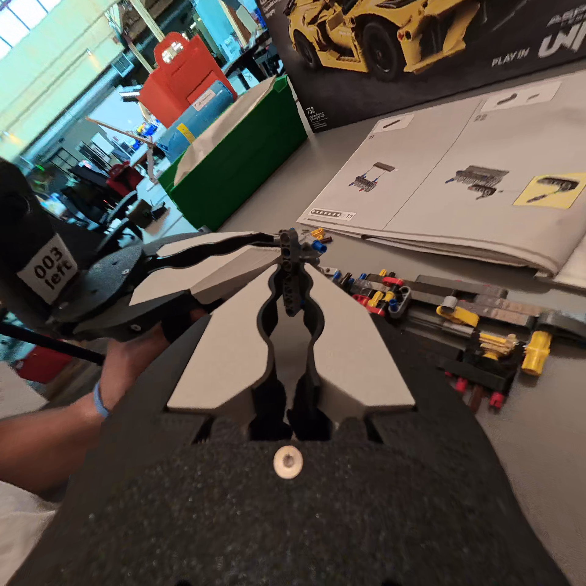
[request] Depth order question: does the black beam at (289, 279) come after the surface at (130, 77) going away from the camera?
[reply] nope
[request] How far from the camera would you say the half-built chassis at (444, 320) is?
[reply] 16.7 centimeters
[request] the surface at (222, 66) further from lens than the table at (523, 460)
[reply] yep
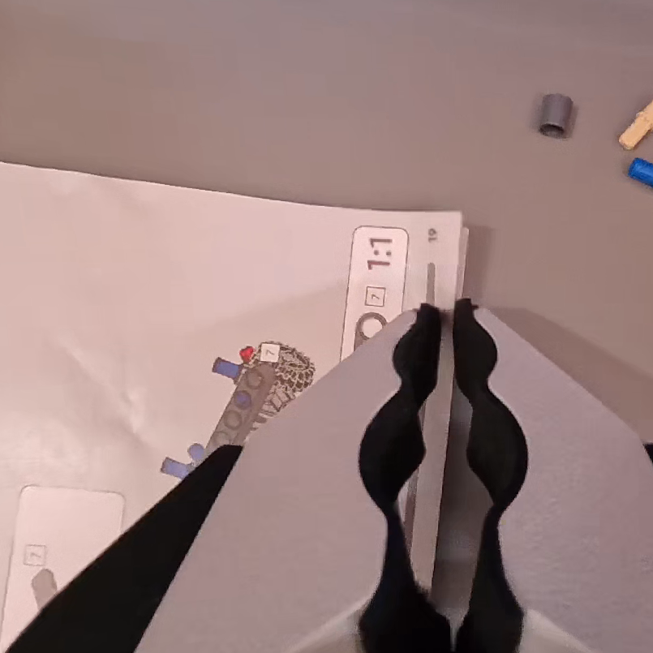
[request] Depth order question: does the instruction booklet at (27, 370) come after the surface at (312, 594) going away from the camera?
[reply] yep
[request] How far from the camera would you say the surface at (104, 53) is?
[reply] 17.6 centimeters
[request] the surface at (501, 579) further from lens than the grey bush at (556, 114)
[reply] nope
